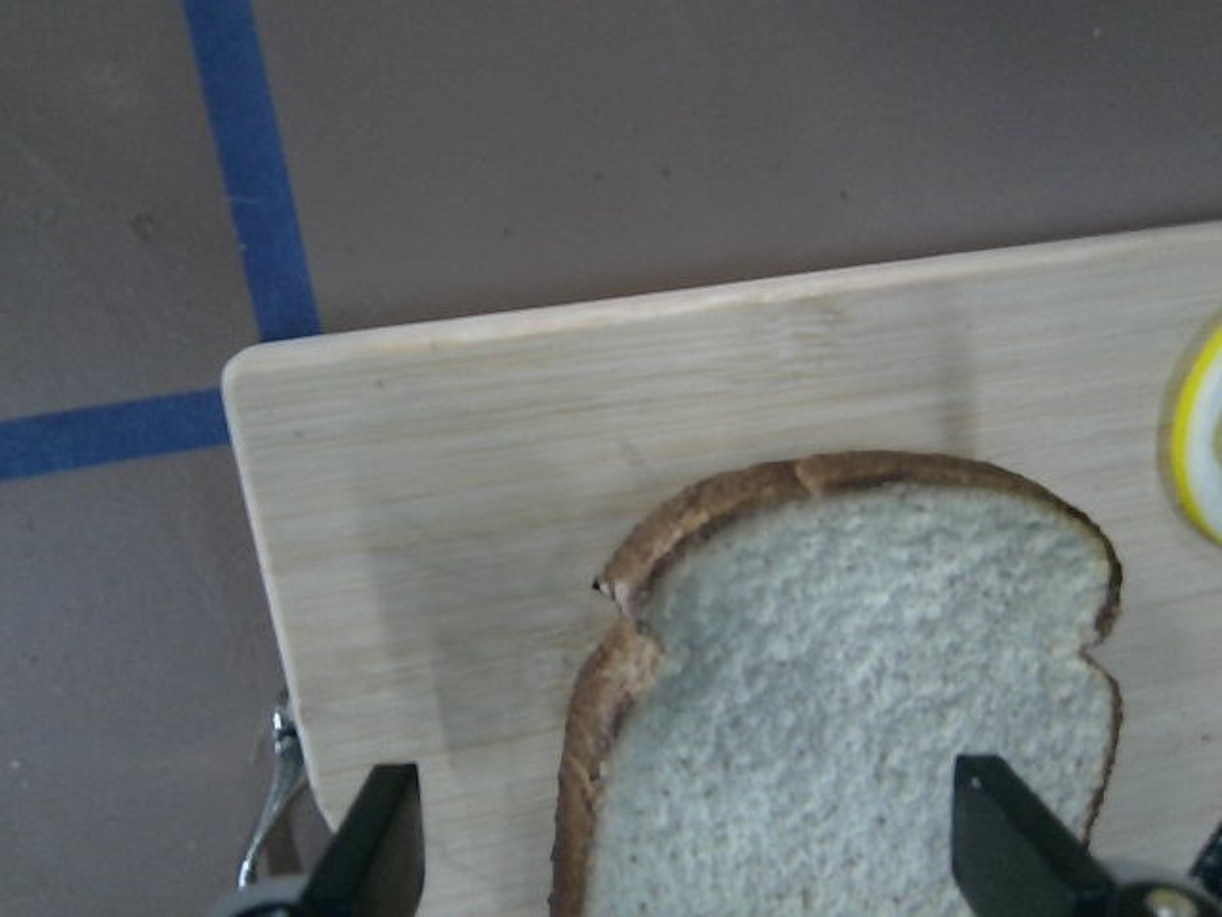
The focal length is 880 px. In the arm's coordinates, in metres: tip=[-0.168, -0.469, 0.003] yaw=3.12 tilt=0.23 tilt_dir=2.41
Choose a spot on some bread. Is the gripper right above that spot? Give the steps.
Bread: pixel (842, 621)
Spot straight below the gripper: (682, 784)
Error right in the picture ≈ 0.018 m
Error up in the picture ≈ 0.040 m
Picture right, in the arm's axes = (cos(yaw), sin(yaw)) = (cos(3.12), sin(3.12)) = (-1.000, 0.022)
Picture up, in the arm's axes = (-sin(yaw), cos(yaw)) = (-0.022, -1.000)
Move = error right × picture right + error up × picture up = 0.018 × (-1.000, 0.022) + 0.040 × (-0.022, -1.000) = (-0.019, -0.040) m
Goal = tip + move = (-0.168, -0.469) + (-0.019, -0.040) = (-0.187, -0.509) m
Distance to move = √((-0.019)² + (-0.040)²) = 0.044 m
Lined up (within 0.02 m)? 0.044 ≥ 0.02, so no
